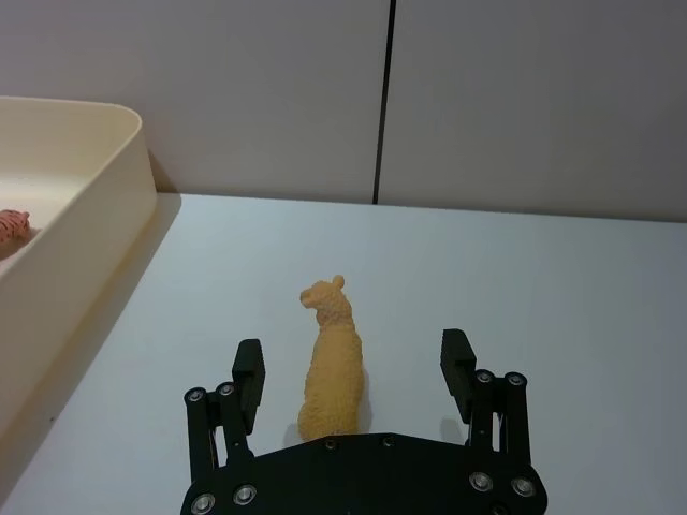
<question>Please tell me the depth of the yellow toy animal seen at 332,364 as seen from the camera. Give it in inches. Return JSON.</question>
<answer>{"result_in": 7.8}</answer>
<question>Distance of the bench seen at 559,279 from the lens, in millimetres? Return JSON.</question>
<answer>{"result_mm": 328}</answer>
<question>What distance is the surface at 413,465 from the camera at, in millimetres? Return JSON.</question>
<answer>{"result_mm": 107}</answer>
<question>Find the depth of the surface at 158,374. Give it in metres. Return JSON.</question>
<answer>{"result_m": 0.251}</answer>
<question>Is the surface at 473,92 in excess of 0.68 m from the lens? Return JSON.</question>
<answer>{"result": false}</answer>
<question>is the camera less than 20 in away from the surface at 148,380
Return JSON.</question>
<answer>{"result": true}</answer>
